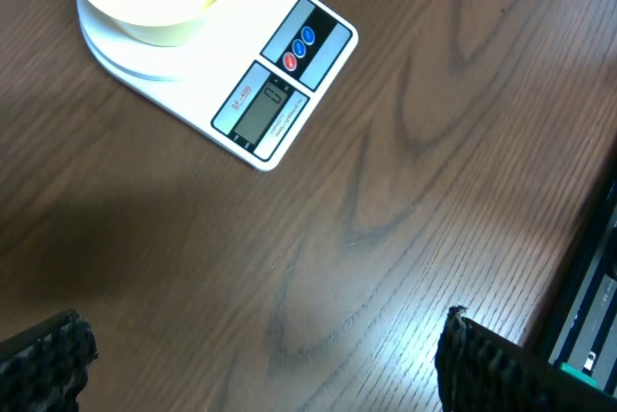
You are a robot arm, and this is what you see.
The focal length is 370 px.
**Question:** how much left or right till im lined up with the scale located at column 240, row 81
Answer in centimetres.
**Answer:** Left by 2.2 cm

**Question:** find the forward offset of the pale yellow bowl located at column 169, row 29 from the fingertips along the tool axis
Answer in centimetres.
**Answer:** 20.6 cm

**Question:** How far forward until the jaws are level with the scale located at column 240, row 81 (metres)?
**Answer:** 0.243 m

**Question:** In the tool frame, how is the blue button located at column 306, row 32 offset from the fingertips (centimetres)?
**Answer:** Right by 3.3 cm, up by 6.7 cm, forward by 27.5 cm

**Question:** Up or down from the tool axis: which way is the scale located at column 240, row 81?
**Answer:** Up

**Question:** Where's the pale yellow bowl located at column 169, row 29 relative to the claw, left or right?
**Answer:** Left

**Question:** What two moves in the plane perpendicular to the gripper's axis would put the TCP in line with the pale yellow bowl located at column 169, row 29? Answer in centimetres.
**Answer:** Left by 6.6 cm, up by 7.0 cm

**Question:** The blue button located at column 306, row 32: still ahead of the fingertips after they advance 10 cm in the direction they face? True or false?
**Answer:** True

